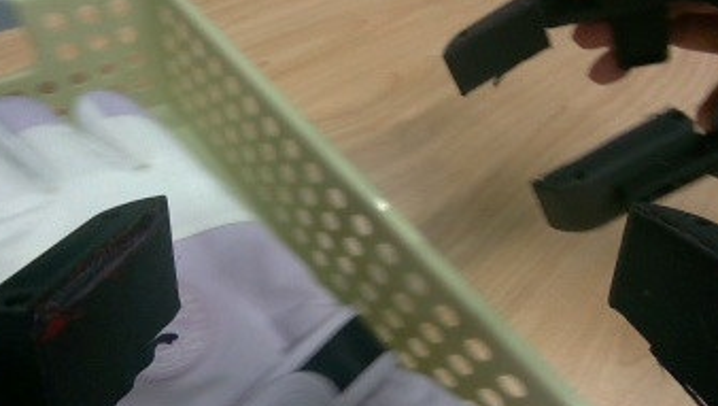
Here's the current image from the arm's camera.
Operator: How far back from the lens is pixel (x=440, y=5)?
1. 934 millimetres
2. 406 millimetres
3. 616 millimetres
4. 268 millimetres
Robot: 2
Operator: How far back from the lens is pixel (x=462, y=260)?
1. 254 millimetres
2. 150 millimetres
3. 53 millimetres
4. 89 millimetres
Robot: 1
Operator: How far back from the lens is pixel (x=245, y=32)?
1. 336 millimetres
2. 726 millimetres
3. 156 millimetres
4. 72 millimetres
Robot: 1
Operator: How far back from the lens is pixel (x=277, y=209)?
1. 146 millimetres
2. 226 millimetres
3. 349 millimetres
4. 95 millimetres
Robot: 2
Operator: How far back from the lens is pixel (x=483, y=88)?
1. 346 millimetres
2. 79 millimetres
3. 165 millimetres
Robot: 1
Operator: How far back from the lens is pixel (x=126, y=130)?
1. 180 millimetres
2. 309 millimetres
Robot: 1
